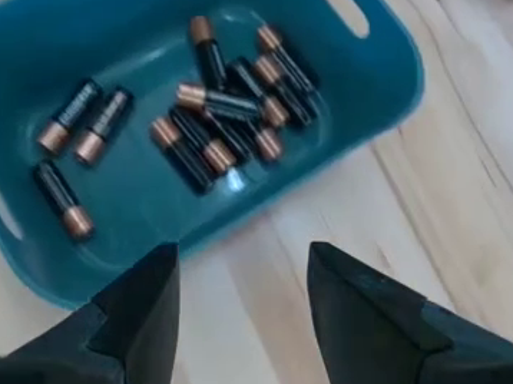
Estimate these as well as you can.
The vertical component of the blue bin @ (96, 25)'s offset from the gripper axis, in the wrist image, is five centimetres up.
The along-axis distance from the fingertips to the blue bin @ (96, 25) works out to seventeen centimetres.
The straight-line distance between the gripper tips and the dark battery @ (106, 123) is eighteen centimetres.
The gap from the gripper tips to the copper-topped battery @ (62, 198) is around seventeen centimetres.
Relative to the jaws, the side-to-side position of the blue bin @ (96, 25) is seven centimetres left.
